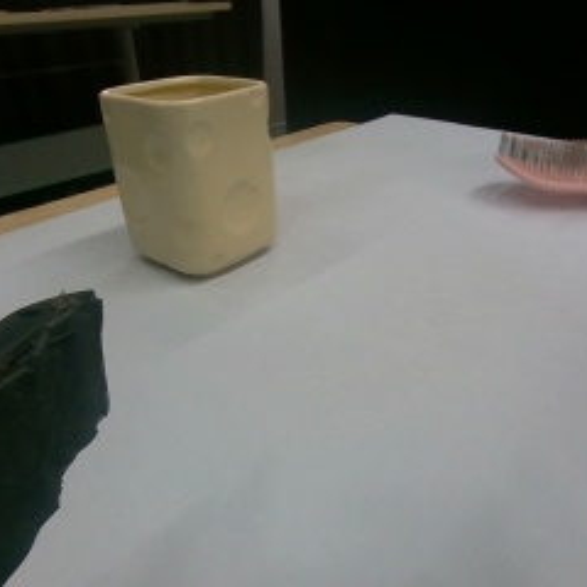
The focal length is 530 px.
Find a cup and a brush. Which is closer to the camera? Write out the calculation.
Cup: at (191, 172), depth ≈ 29.9 cm
Brush: at (580, 162), depth ≈ 43.6 cm
Compare the depths: 29.9 < 43.6
Answer: cup
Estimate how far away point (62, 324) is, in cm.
7.7
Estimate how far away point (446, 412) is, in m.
0.233
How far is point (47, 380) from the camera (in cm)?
7.3
